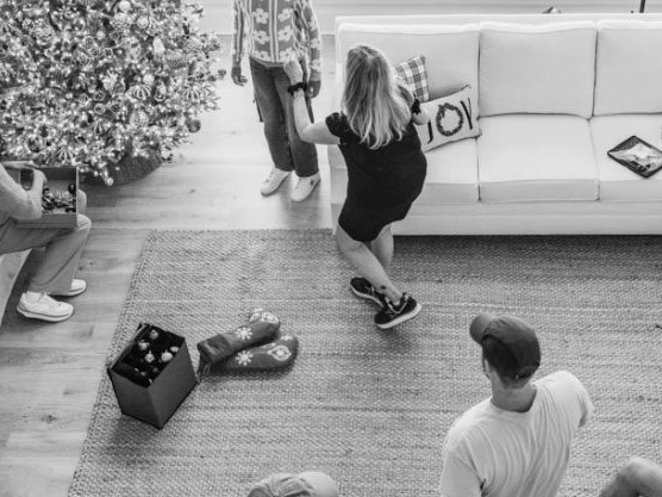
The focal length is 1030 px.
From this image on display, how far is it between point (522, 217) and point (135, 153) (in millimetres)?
1875

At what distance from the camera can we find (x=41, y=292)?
15.2 ft

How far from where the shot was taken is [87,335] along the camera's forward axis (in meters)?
4.59

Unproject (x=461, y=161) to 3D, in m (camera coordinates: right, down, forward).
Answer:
(0.59, -0.40, 4.64)

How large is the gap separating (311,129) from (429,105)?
2.83 feet

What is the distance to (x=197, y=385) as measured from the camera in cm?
430

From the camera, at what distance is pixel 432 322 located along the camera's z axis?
4458mm

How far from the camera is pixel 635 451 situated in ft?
12.7

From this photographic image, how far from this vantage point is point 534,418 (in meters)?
2.64

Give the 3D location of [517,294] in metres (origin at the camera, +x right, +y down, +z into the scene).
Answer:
(0.83, 0.21, 4.54)

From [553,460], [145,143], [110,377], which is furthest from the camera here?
[145,143]

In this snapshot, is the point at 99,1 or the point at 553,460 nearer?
the point at 553,460

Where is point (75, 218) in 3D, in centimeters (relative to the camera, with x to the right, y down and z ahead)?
(-110, -13, 456)

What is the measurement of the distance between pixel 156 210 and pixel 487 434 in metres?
2.92

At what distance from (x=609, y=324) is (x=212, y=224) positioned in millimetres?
1949

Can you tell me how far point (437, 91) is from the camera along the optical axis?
15.8 ft

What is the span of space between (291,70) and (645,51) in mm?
1687

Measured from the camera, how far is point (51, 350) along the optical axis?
4539mm

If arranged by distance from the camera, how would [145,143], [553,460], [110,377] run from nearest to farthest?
[553,460] < [110,377] < [145,143]

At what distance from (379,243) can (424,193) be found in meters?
0.37

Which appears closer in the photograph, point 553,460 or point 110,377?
point 553,460

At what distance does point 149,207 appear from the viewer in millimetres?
5206

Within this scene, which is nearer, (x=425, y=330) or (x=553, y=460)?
(x=553, y=460)
